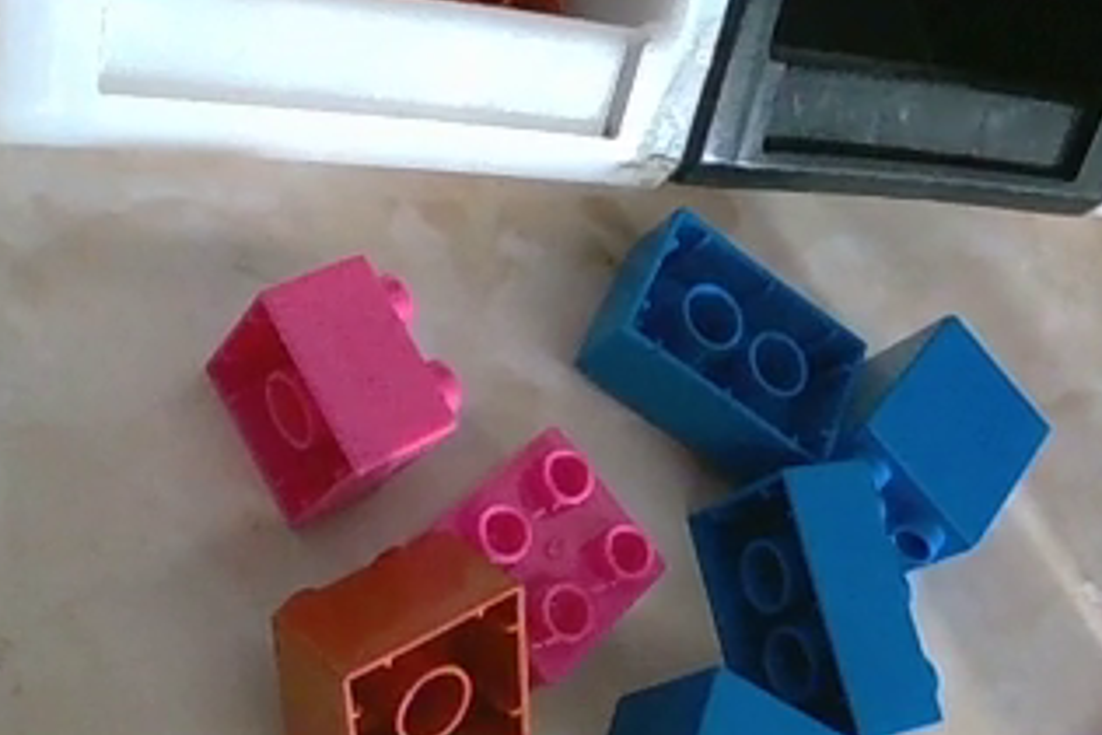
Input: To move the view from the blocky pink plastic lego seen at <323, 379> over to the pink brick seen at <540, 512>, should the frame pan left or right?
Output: right
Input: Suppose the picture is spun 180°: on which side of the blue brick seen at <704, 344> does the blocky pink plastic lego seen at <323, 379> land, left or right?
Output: right
